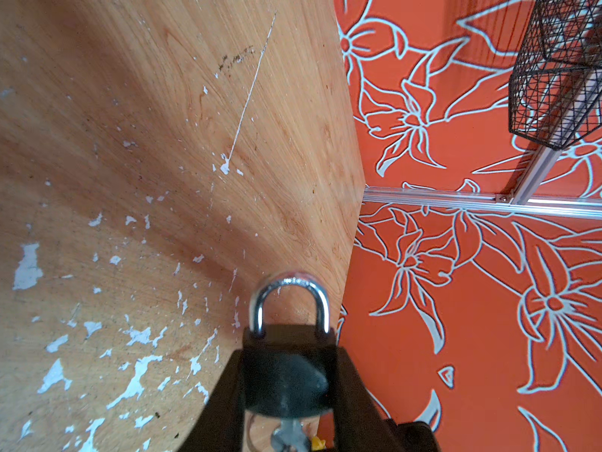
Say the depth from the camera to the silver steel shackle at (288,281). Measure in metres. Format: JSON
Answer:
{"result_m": 0.081}
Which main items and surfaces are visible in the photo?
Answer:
Padlock, key, gripper, wooden surface, floral-patterned red-orange surface, metal rail, black wire basket
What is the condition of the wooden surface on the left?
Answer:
The wooden surface is worn, with scratches and many pale chipped patches.
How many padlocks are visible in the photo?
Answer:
There is one padlock visible.
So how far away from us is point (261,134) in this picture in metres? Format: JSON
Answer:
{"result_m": 0.264}
